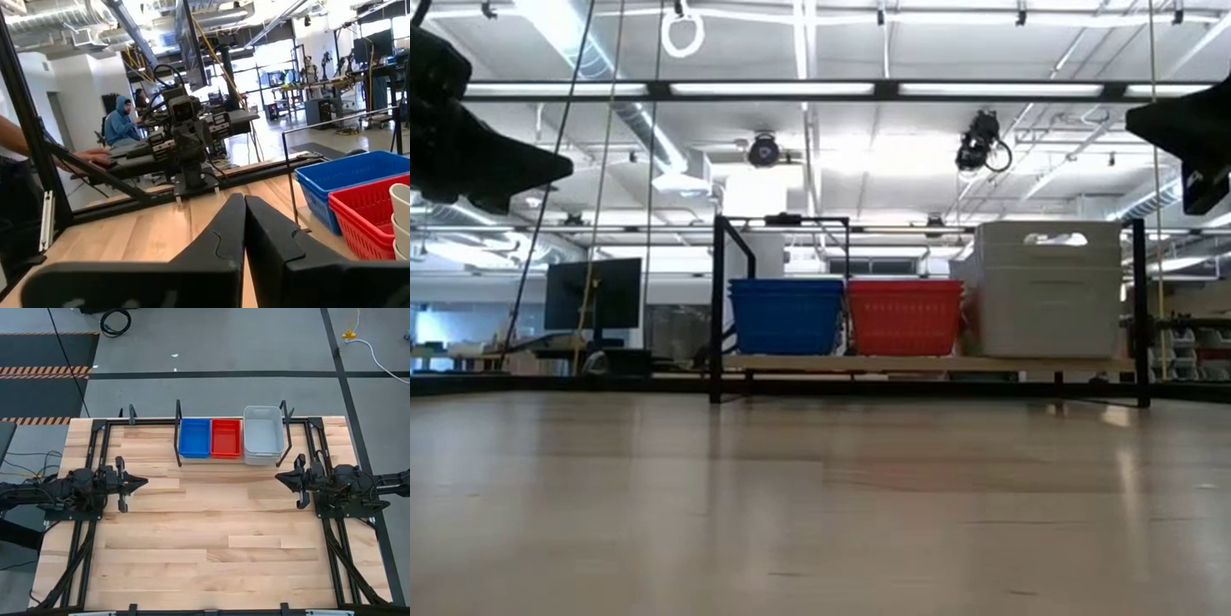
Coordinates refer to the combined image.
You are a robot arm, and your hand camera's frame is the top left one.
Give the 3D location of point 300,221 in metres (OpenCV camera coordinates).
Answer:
(0.173, 0.123, 0.490)

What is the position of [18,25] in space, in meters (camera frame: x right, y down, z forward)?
(-2.518, -1.742, 3.873)

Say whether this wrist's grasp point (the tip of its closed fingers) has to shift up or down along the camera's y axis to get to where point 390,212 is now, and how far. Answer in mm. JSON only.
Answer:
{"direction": "down", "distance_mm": 53}

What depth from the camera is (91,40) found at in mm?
4901

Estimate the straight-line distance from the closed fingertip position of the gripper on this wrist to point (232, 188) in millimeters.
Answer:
675

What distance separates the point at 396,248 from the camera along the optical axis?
0.637 ft

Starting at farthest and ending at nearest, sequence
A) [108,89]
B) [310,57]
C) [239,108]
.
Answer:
[108,89] → [310,57] → [239,108]

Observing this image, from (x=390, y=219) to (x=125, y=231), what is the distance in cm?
53.5

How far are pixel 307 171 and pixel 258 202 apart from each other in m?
0.378

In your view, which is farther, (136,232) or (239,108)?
(239,108)

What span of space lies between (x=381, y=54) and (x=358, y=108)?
2.841 feet

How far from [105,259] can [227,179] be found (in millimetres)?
390

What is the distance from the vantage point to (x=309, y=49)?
4.840 metres

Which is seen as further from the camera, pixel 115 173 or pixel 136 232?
pixel 115 173

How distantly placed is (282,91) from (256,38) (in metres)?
1.041

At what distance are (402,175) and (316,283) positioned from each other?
35.9cm

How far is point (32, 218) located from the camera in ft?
2.736

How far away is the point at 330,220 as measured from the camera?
0.359 m

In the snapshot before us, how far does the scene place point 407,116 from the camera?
11.794ft

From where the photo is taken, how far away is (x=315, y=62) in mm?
4877

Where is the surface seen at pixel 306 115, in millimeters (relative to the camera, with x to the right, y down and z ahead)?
(1725, -660, 4616)

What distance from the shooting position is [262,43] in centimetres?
485.3

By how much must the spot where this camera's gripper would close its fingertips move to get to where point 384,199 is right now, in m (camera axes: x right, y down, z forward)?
(0.206, 0.036, 0.220)

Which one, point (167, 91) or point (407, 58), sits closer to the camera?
point (167, 91)

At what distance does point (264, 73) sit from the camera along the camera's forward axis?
4.897 metres

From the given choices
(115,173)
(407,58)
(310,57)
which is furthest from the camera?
(310,57)

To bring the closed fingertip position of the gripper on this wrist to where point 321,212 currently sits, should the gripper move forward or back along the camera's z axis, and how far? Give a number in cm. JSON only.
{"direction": "forward", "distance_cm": 27.6}
